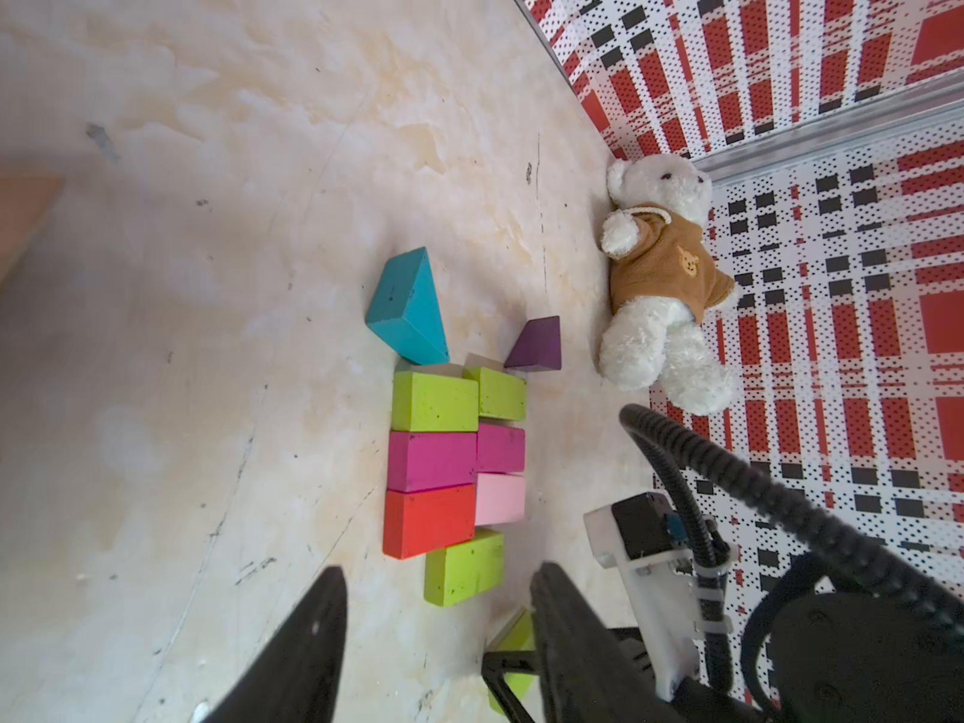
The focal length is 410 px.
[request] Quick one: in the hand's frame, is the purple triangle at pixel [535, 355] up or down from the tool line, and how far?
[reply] 48 mm down
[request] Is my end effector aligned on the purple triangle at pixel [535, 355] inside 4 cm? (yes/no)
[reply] No
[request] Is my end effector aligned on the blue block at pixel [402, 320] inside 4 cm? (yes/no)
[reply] Yes
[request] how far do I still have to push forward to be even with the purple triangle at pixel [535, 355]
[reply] 210 mm
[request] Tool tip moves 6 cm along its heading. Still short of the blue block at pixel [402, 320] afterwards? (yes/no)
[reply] Yes
